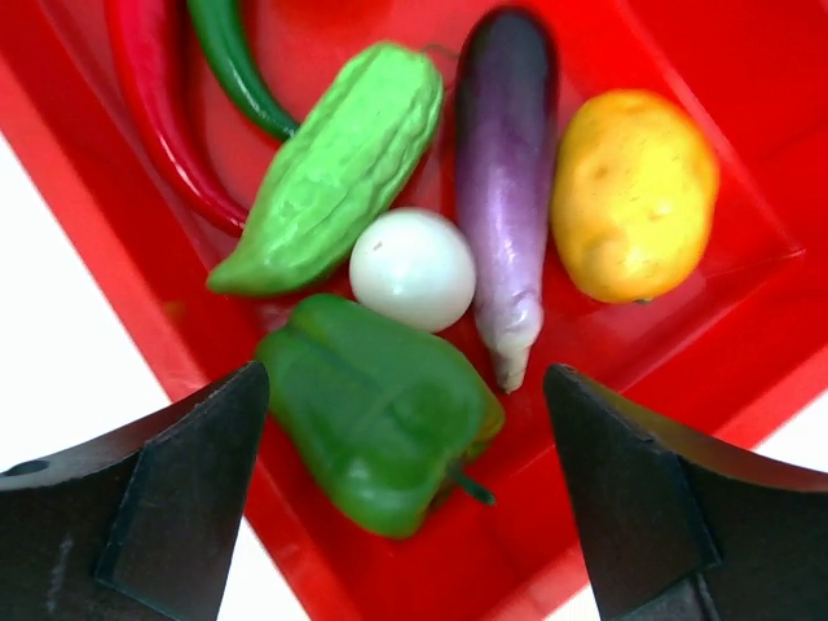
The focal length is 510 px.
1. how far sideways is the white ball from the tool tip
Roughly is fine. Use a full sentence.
The side offset from the fingertips to the white ball works out to 1 mm right.
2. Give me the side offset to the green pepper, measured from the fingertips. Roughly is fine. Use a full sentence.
For the fingers to line up with the green pepper, the hand should shift 11 mm left.
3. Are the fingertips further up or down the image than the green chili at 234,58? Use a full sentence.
The fingertips are further down in the image.
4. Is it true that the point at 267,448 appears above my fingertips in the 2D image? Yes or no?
No.
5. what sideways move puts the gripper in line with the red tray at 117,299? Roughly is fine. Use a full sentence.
In the left-right direction, the red tray is displaced from the claw by 90 mm left.
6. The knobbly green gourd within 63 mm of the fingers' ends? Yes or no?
No.
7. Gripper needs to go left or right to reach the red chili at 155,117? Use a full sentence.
For alignment with the red chili at 155,117, the direction of travel is left.
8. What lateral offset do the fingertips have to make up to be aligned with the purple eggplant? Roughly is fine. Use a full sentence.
The horizontal offset in the image from the tool tip to the purple eggplant is 38 mm right.
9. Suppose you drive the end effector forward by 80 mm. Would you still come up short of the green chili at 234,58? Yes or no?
Yes.
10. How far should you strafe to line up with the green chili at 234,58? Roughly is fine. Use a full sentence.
For the fingers to line up with the green chili at 234,58, the hand should shift 81 mm left.
